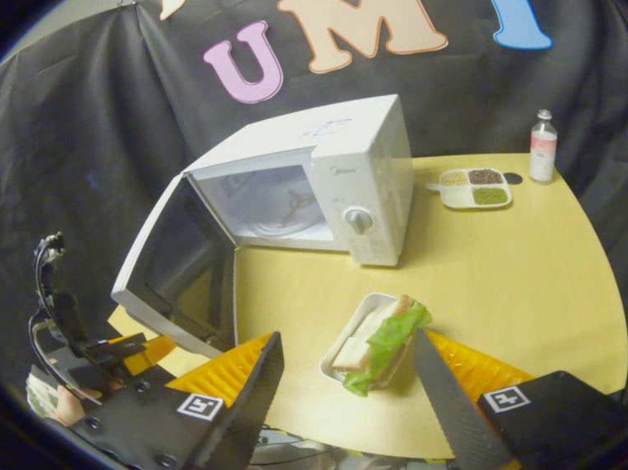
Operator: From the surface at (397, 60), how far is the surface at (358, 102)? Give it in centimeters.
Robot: 18.6 centimetres
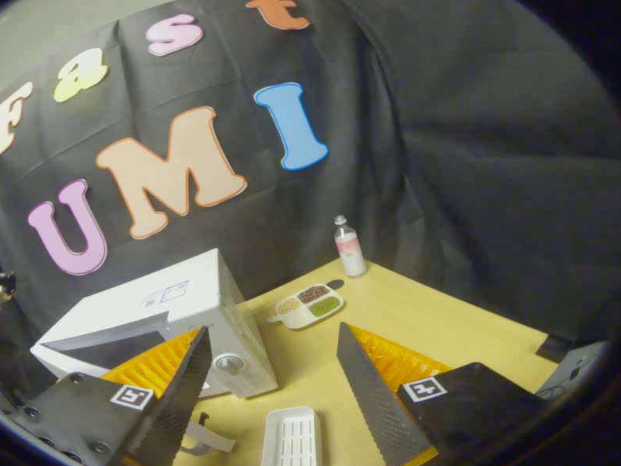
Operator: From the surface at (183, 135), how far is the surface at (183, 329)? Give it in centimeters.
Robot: 55.0 centimetres
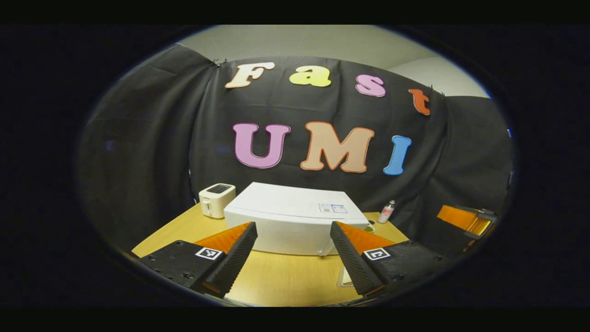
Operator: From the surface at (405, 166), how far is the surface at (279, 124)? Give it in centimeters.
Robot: 72.6 centimetres
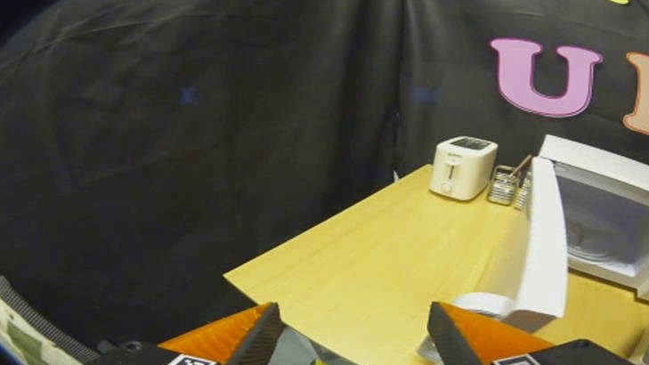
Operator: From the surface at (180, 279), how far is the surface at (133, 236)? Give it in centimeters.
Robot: 16.9 centimetres
